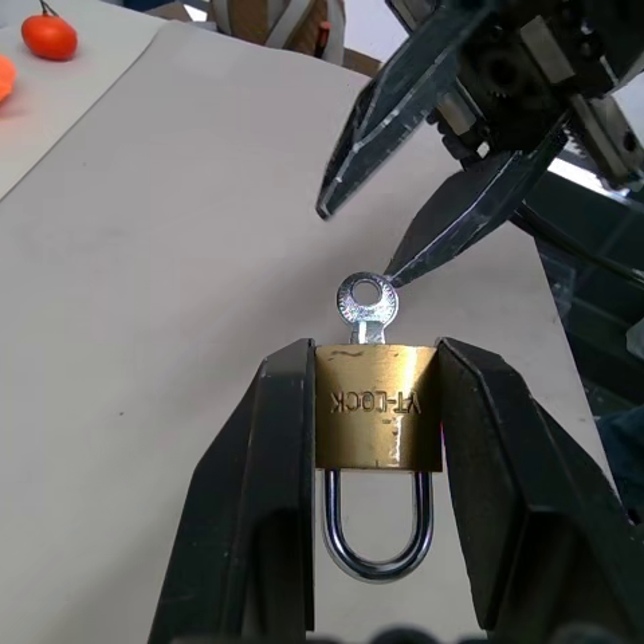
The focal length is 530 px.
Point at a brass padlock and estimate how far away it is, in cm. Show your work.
Pixel: (376, 388)
Edges: (378, 275), (378, 581)
Apparent span = 581 - 275 = 306 px
True span ≈ 6.0 cm
Distance from the camera = focal length × true span / apparent span = 530 × 6.0 / 306 = 10.4 cm
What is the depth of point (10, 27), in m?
0.496
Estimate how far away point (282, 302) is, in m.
0.324
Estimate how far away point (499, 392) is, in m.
0.078
